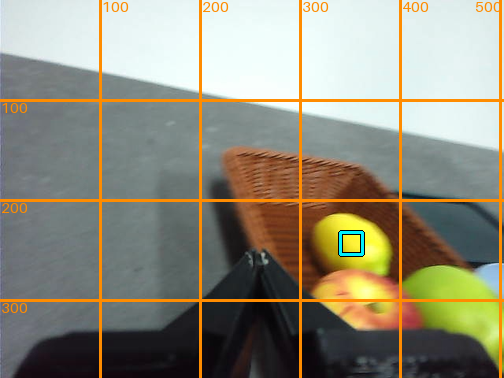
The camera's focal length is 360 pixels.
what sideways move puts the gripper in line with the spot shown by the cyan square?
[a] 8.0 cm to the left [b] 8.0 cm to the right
b
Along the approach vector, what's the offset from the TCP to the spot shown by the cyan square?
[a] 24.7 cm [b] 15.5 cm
b
